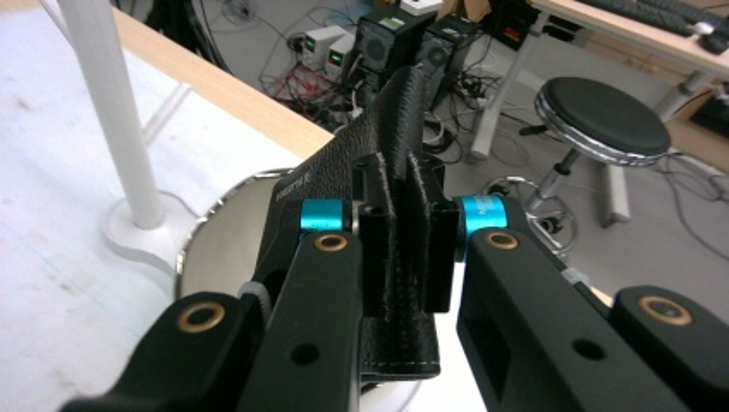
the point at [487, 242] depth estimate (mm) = 74
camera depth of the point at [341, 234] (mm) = 80
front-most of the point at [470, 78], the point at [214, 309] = point at [214, 309]
